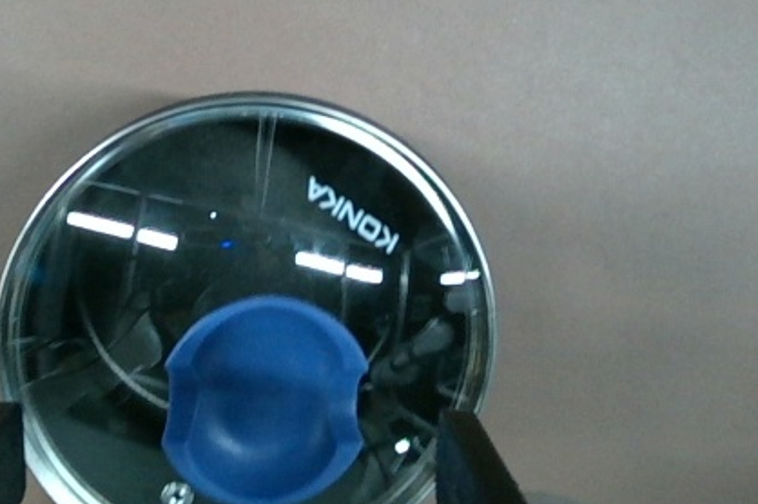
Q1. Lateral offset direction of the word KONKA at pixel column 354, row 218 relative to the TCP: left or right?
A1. right

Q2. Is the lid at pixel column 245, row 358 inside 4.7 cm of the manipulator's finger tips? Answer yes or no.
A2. yes

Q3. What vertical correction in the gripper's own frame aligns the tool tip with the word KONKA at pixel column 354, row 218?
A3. 45 mm up

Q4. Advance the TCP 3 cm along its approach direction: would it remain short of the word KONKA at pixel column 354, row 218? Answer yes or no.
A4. yes

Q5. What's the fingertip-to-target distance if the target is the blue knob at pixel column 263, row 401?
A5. around 22 mm

